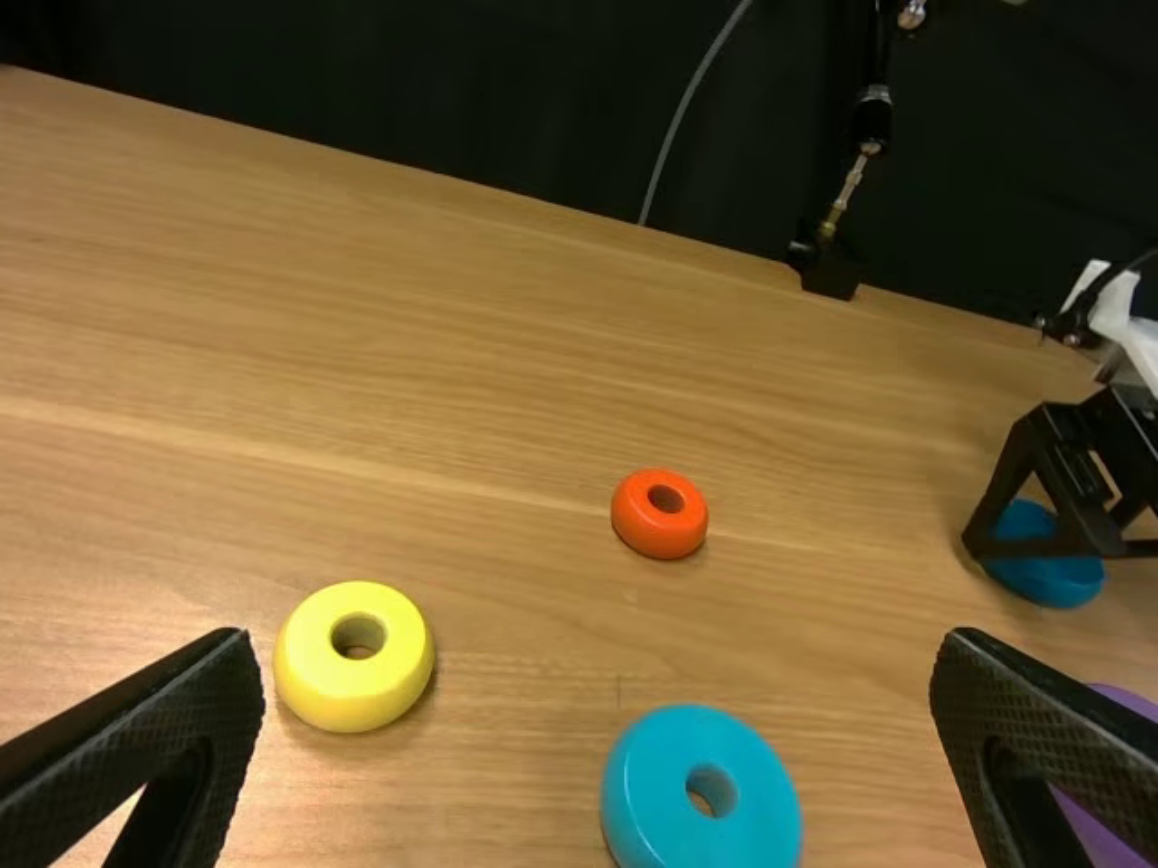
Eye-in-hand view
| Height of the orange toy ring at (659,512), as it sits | 2.0 cm |
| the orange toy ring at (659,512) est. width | 4.1 cm |
